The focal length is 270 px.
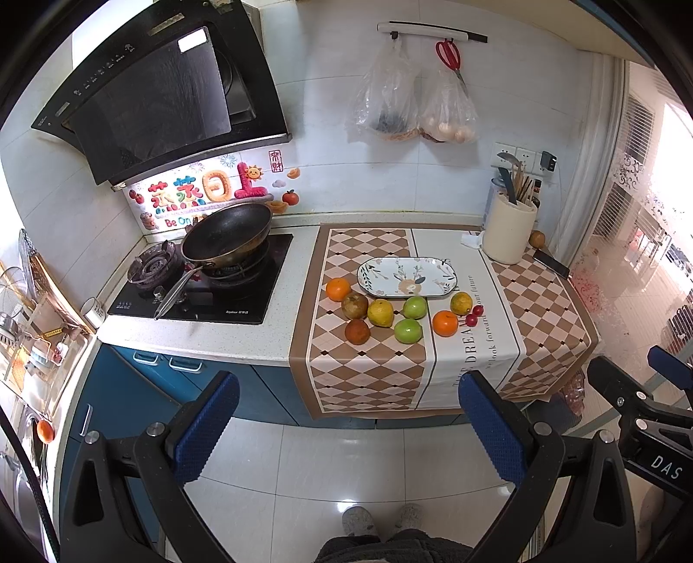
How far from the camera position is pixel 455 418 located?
1058 mm

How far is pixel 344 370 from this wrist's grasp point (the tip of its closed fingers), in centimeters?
48.3

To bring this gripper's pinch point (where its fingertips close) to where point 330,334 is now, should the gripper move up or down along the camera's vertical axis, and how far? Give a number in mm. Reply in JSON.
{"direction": "down", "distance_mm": 62}

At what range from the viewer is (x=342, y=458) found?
42.27 inches

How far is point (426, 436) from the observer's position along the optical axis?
3.677 ft

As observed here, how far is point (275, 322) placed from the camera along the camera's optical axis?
0.66 metres

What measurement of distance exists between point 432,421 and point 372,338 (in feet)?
2.44

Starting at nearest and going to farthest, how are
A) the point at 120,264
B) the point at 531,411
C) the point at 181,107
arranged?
the point at 181,107
the point at 120,264
the point at 531,411

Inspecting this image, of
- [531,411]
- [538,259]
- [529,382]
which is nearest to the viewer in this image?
[529,382]

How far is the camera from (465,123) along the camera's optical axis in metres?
0.58

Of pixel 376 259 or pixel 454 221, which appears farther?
pixel 454 221

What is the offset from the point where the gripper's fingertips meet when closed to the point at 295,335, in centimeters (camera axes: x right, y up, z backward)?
(-12.9, -6.5, -50.2)

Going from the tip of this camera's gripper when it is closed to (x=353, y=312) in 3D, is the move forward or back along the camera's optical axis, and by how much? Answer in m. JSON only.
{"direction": "forward", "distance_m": 0.494}

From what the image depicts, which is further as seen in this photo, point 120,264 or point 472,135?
point 120,264

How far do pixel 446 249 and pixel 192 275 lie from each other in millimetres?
770

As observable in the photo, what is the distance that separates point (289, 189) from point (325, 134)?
0.24 meters

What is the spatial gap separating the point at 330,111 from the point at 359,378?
76.5 cm

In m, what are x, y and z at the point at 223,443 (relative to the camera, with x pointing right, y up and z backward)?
(-0.653, -0.779, -1.120)

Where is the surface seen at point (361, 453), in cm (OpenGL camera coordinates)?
(6.2, -74.6, -108.8)

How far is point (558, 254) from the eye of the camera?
2.695ft

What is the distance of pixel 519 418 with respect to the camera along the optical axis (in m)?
0.07

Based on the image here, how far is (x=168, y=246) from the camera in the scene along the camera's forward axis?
2.927ft

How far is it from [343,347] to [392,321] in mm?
132

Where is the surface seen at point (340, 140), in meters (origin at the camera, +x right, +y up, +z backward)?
(-0.027, 0.489, -0.745)

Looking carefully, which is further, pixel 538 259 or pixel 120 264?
pixel 120 264

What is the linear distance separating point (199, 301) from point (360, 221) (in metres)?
0.63

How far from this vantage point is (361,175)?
0.84 meters
